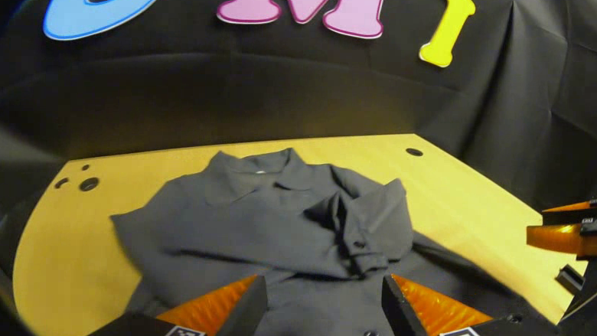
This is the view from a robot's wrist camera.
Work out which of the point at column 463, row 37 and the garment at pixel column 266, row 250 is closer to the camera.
garment at pixel column 266, row 250

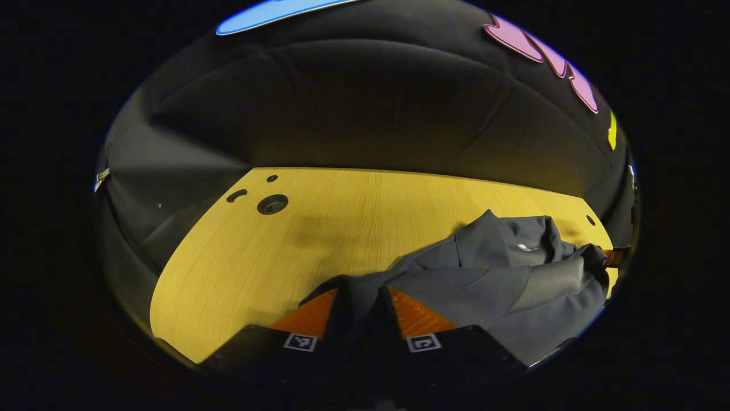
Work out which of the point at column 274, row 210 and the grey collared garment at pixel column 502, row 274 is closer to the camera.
grey collared garment at pixel column 502, row 274

